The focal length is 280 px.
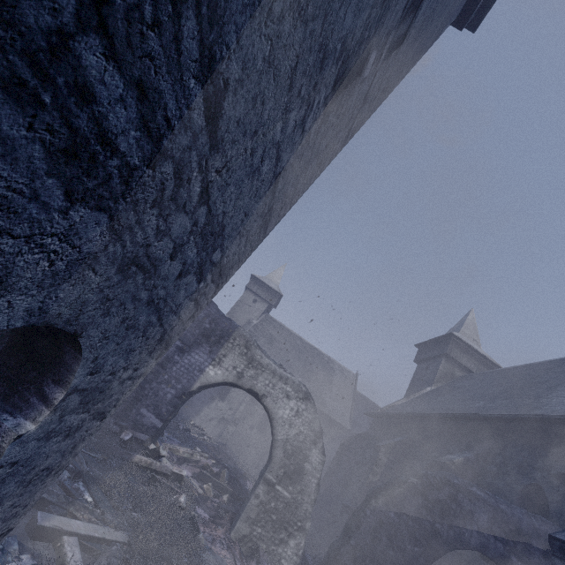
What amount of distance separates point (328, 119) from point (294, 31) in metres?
1.71

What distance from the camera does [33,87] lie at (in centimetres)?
76

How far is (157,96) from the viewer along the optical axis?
3.63ft

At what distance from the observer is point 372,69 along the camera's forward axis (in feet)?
11.7

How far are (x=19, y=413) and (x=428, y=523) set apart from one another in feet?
25.7

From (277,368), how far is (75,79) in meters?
8.29

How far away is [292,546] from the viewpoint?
6492 mm

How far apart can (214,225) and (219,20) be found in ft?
4.29

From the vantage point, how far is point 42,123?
0.83 meters

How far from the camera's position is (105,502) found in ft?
13.6

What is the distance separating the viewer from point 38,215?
3.21 ft

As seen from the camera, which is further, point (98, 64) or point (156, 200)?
point (156, 200)

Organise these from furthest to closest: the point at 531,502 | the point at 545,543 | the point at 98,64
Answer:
the point at 531,502 > the point at 545,543 > the point at 98,64

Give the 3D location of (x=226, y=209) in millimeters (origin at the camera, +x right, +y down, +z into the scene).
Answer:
(-452, -588, 2279)

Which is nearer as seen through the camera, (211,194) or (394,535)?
(211,194)

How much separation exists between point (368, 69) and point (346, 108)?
0.46 metres

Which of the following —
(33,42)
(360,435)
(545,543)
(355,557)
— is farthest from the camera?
(360,435)

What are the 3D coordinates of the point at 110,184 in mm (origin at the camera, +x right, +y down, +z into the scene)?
(-707, -402, 1163)

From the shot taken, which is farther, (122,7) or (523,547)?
(523,547)

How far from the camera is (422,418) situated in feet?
44.4

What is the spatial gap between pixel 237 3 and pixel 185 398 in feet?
27.9

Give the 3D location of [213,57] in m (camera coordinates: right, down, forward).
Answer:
(-0.30, -0.98, 1.23)

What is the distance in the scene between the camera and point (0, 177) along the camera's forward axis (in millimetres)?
816
